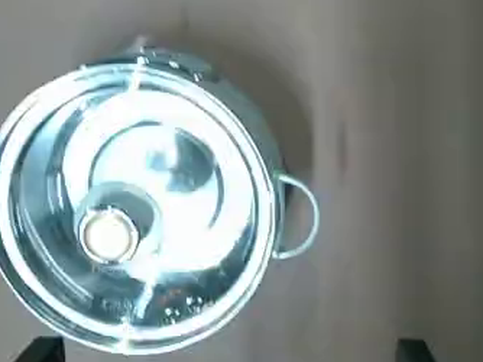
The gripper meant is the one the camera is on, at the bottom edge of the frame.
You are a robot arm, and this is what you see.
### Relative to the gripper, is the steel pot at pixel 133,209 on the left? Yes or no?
yes

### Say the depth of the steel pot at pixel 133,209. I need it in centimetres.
approximately 42.8 cm

